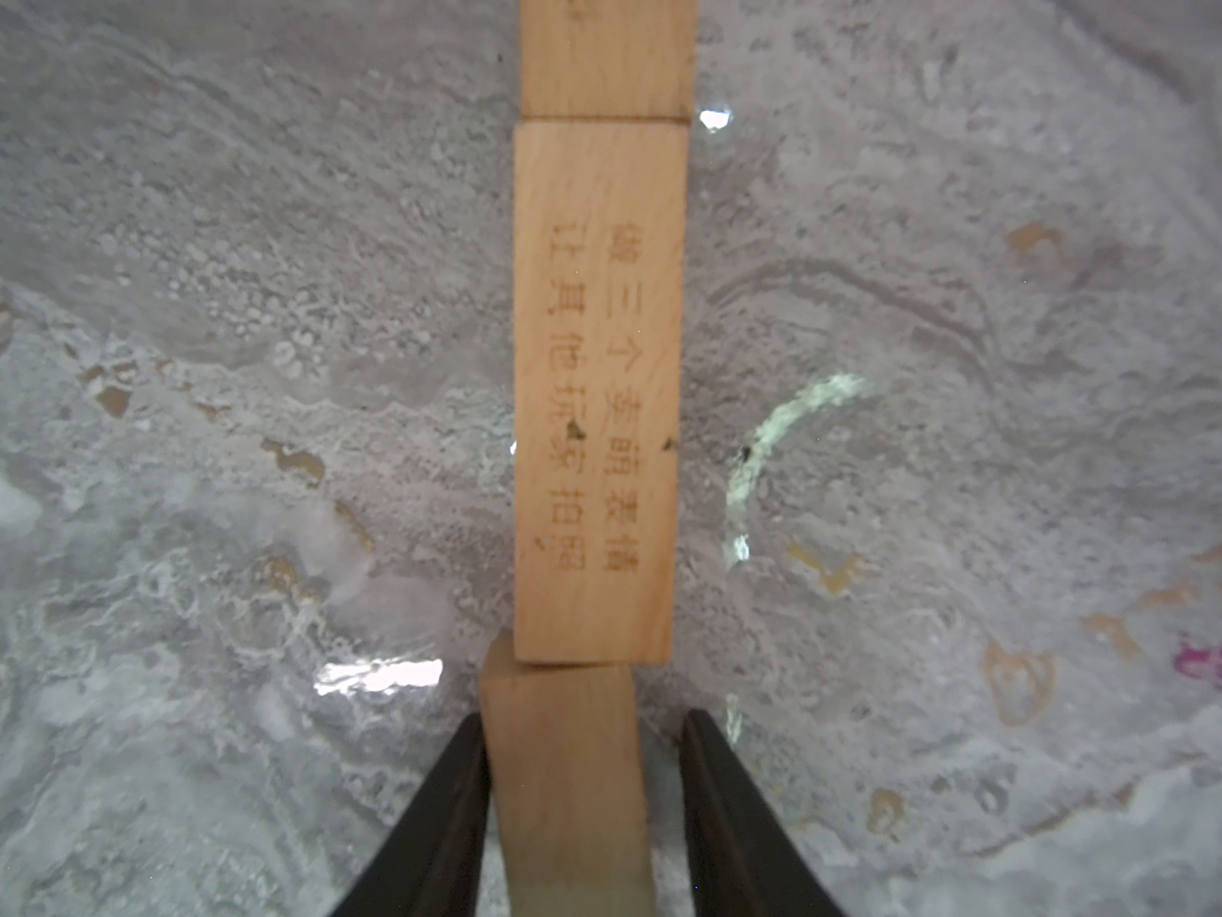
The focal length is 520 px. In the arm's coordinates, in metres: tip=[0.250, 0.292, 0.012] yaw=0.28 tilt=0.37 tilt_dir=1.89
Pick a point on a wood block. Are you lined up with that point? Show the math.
Wood block: pixel (562, 793)
Spot straight below the gripper: (583, 743)
Offset right in the image ≈ -0.003 m
Offset up in the image ≈ 0.002 m
Image right, in the arm's axes = (cos(yaw), sin(yaw)) = (cos(0.28), sin(0.28)) = (0.961, 0.276)
Image up, in the arm's axes = (-sin(yaw), cos(yaw)) = (-0.276, 0.961)
Move = offset right × image right + offset up × image up = -0.003 × (0.961, 0.276) + 0.002 × (-0.276, 0.961) = (-0.003, 0.001) m
New position = tip + move = (0.250, 0.292) + (-0.003, 0.001) = (0.247, 0.293) m
Distance to move = √((-0.003)² + 0.001²) = 0.003 m
Lined up (within 0.02 m)? 0.003 < 0.02, so yes
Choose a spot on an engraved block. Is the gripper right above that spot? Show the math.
Engraved block: pixel (596, 398)
Spot straight below the gripper: (583, 743)
Offset right in the image ≈ 0.002 m
Offset up in the image ≈ 0.060 m
Image right, in the arm's axes = (cos(yaw), sin(yaw)) = (cos(0.28), sin(0.28)) = (0.961, 0.276)
Image up, in the arm's axes = (-sin(yaw), cos(yaw)) = (-0.276, 0.961)
Move = offset right × image right + offset up × image up = 0.002 × (0.961, 0.276) + 0.060 × (-0.276, 0.961) = (-0.015, 0.058) m
New position = tip + move = (0.250, 0.292) + (-0.015, 0.058) = (0.235, 0.350) m
Distance to move = √((-0.015)² + 0.058²) = 0.060 m
Lined up (within 0.02 m)? 0.060 ≥ 0.02, so no
